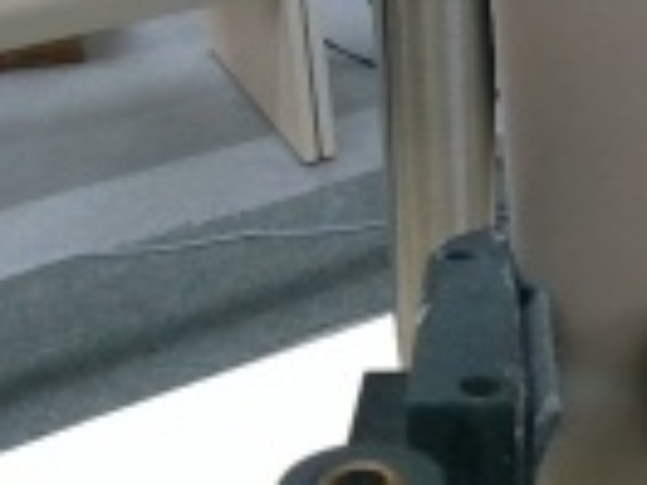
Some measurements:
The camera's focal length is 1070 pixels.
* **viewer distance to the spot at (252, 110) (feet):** 7.1
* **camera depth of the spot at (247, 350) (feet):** 5.2
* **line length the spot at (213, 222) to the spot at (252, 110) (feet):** 1.3
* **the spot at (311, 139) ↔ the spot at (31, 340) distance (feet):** 2.0
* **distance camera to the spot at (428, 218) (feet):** 0.6
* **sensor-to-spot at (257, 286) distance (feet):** 5.6
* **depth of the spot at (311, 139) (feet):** 6.4
